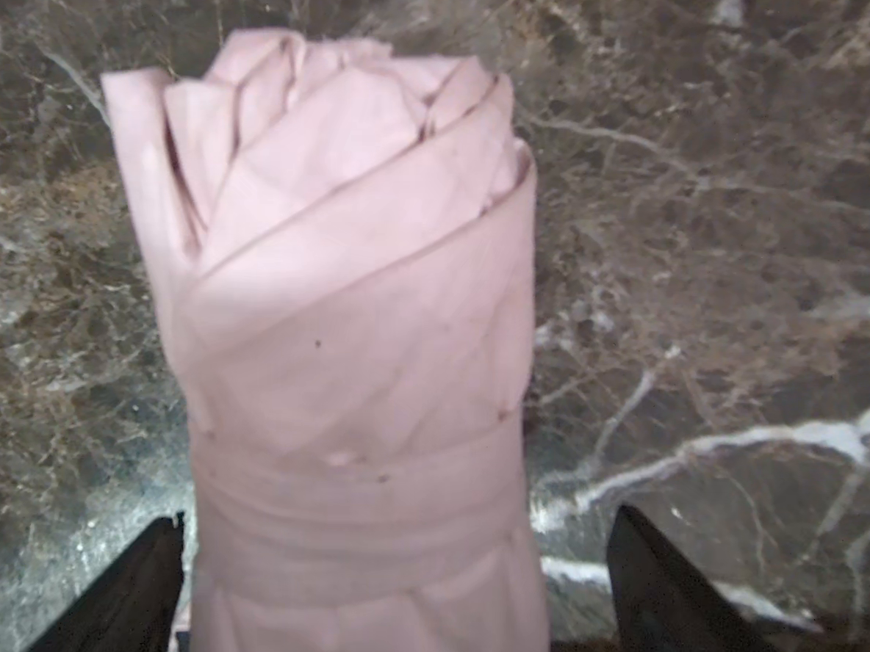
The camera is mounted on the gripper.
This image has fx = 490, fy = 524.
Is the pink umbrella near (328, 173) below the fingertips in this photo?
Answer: No.
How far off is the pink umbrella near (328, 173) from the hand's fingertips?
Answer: Measured from the fingertips, the pink umbrella near (328, 173) is 6.9 cm away.
